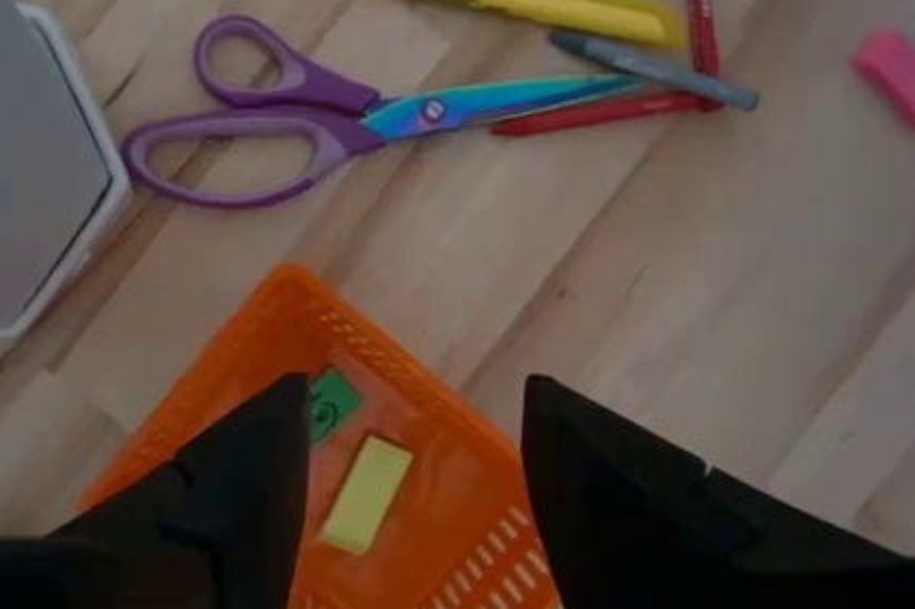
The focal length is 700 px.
A person facing toward the camera: which side of the purple scissors is the yellow crayon on for them, right or left?
A. left
B. right
=> A.
Seen from in front of a backlit sign showing this photo, does the purple scissors appear to the left or right of the yellow crayon?
A. left
B. right
=> A.
Which way, left or right, should the robot turn its wrist to bring the pink eraser near <907, 76> to the middle of the picture?
A. right
B. left
=> A.
Scanning sideways across the image, starting from which edge, left or right, would the pink eraser near <907, 76> turn up sooner?
A. right
B. left
=> A.
